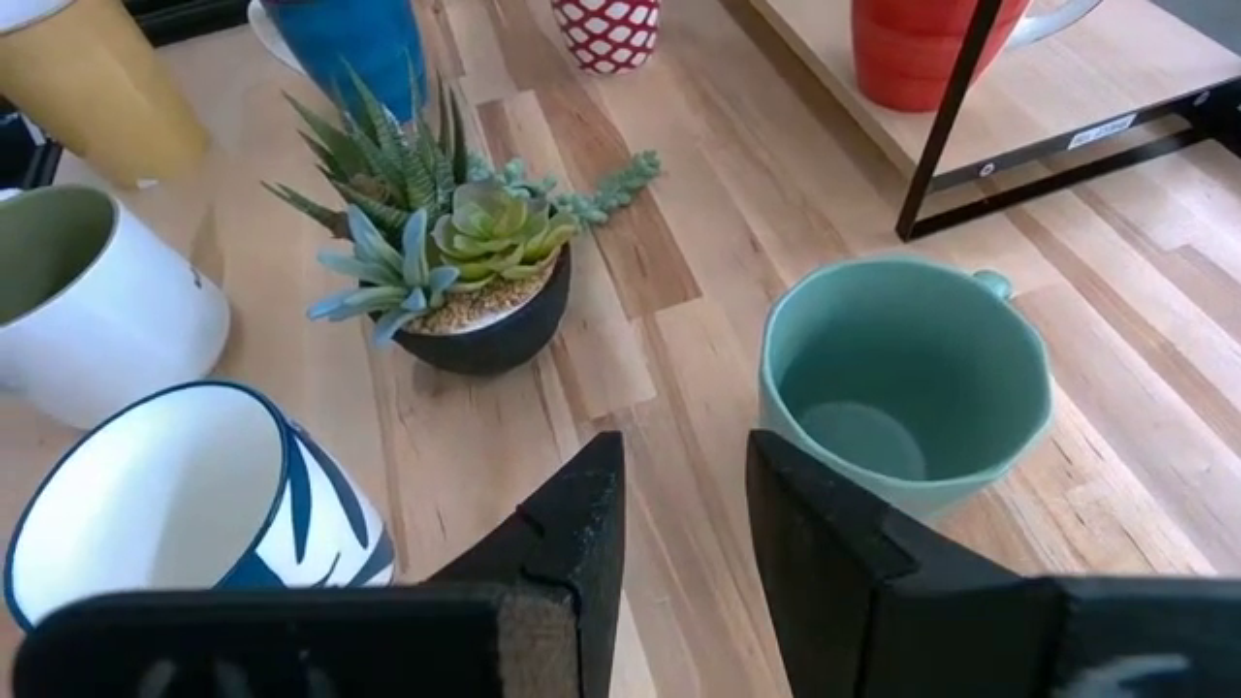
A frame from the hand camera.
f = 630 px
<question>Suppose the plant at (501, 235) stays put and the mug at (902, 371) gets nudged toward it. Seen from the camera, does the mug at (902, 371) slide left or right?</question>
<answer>Left</answer>
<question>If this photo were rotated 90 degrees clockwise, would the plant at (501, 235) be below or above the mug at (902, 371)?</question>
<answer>Above</answer>
